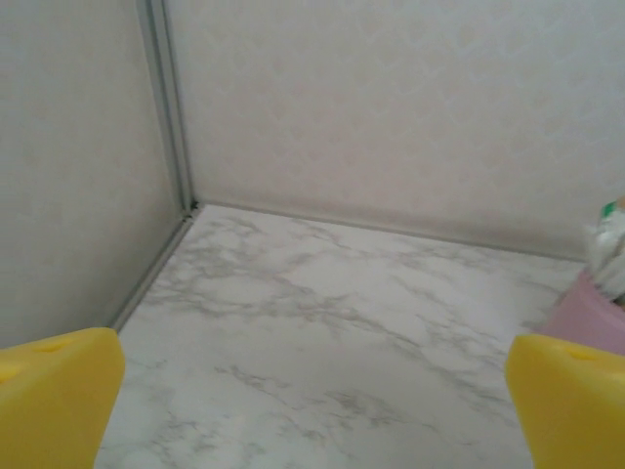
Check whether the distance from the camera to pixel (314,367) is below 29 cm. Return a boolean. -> false
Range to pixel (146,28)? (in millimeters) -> It's roughly 548 mm from the lens.
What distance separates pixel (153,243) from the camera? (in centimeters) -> It's roughly 65.7 cm from the lens.
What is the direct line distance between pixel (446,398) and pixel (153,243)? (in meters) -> 0.513 m or so.
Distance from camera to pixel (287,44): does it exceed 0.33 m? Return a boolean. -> true
